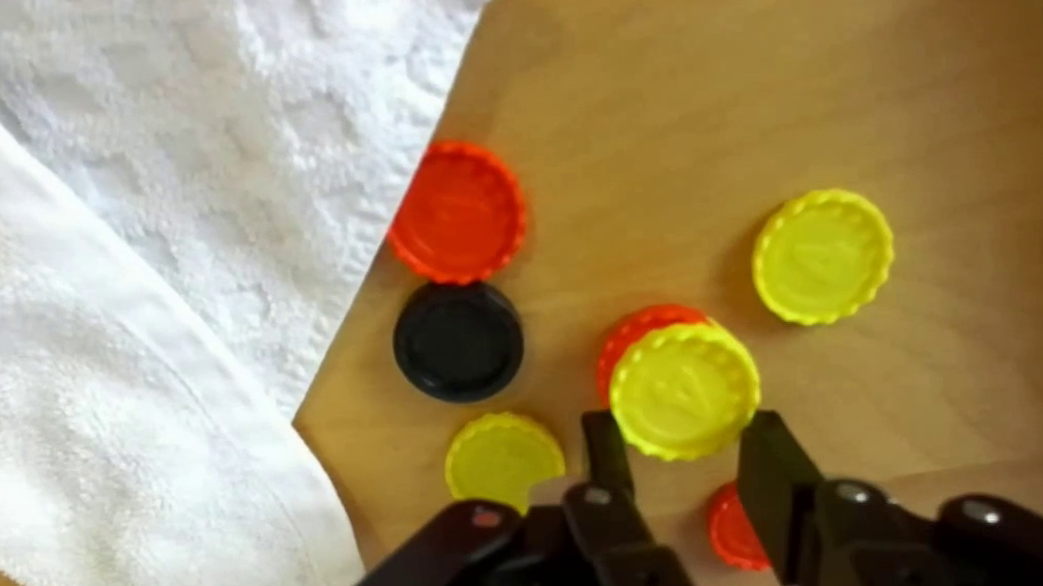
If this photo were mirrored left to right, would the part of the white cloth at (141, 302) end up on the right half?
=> Yes
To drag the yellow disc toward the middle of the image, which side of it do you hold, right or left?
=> Left
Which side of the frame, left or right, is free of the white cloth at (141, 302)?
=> Right
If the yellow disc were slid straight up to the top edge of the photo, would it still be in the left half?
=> No
